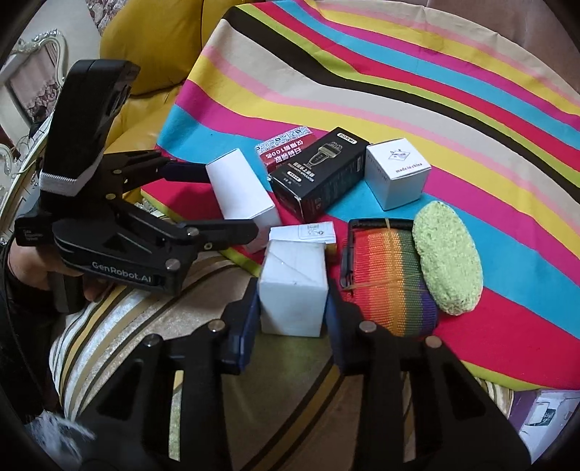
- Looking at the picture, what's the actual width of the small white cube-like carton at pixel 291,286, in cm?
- Something like 3.3 centimetres.
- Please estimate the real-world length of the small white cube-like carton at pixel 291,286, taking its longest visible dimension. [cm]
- Maybe 5.3 centimetres.
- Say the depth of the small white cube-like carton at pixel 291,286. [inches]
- 3.9 inches from the camera.
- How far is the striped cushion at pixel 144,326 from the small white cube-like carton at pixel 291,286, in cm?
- My estimate is 9.7 centimetres.
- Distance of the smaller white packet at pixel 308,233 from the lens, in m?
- I'd estimate 0.148 metres.
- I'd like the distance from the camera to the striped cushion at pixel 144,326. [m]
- I'd estimate 0.105 metres.
